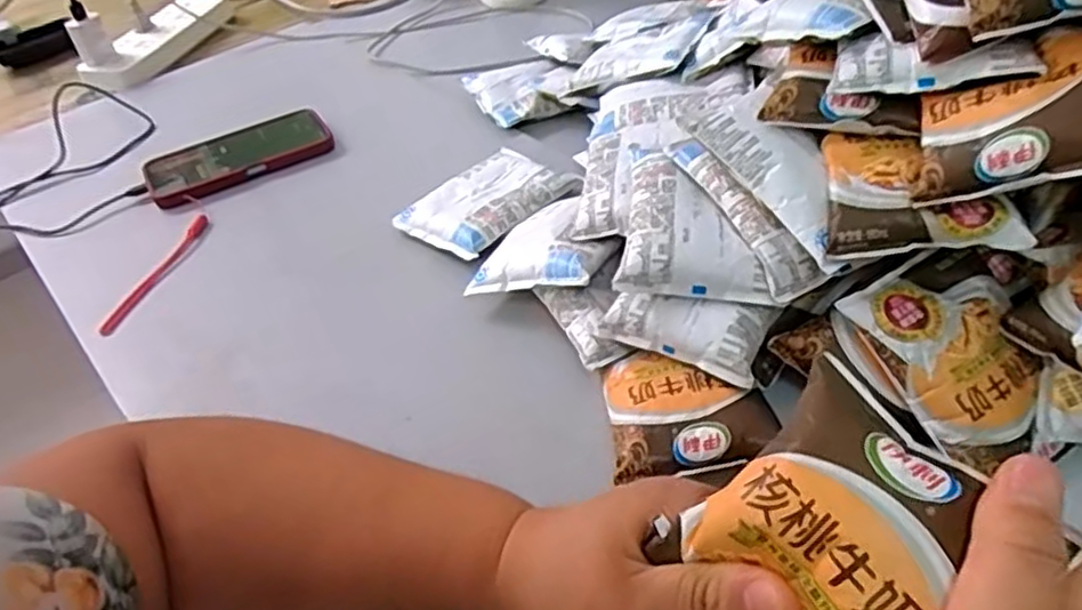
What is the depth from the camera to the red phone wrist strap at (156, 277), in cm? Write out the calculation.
Edges: (207, 216), (101, 336)
Actual size across the line of sight ≈ 13.0 cm
Size in the image = √((207 - 101)² + (336 - 216)²) = 160 px
Focal length ≈ 750 px
Distance = focal length · actual size / size in the image = 750 · 13.0 / 160 = 60.9 cm
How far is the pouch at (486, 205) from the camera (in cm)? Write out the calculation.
Edges: (391, 222), (582, 179)
Actual size across the line of sight ≈ 15.7 cm
Size in the image = √((582 - 391)² + (222 - 179)²) = 196 px
Distance = focal length · actual size / size in the image = 750 · 15.7 / 196 = 60.1 cm
